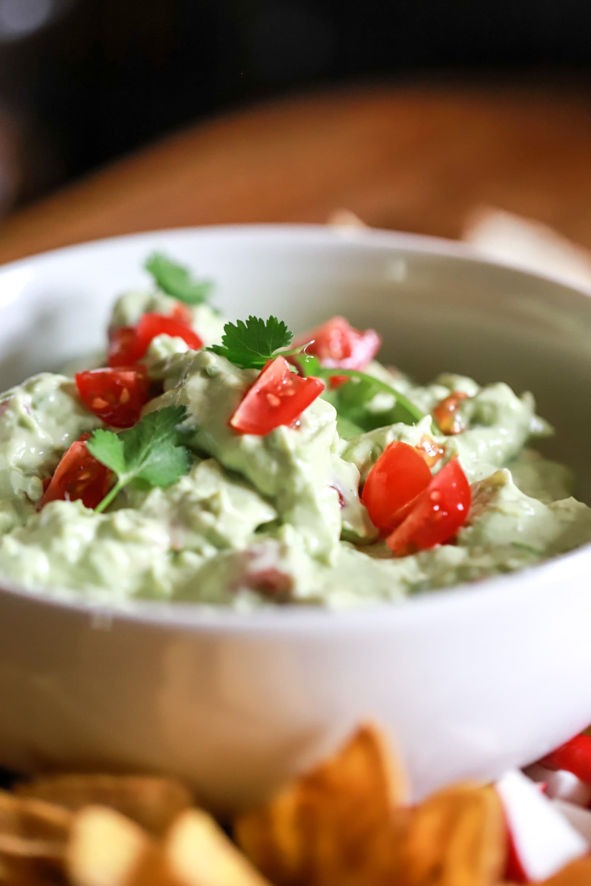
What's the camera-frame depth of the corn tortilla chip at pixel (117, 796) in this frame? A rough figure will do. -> 12 in
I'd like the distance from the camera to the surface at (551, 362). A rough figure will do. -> 19 in
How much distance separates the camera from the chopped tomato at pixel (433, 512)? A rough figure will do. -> 15 in
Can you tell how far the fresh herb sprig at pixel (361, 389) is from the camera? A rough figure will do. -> 17 in
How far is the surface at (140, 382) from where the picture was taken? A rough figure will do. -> 16 in
